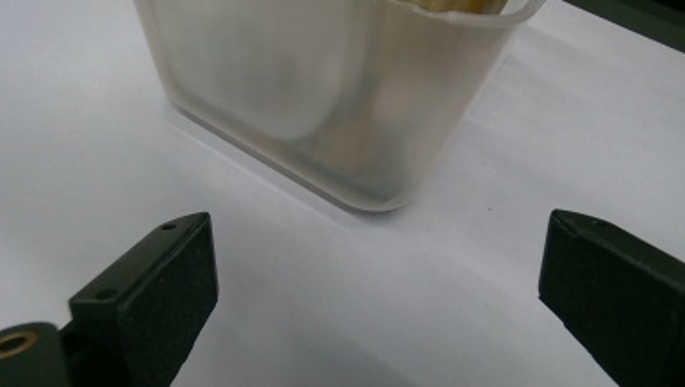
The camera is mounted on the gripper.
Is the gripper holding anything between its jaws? No, nothing is between them.
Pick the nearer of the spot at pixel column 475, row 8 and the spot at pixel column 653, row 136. spot at pixel column 475, row 8
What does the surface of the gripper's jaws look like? Dark and matte, with small round holes on top.
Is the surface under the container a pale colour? Yes, it is whitish.
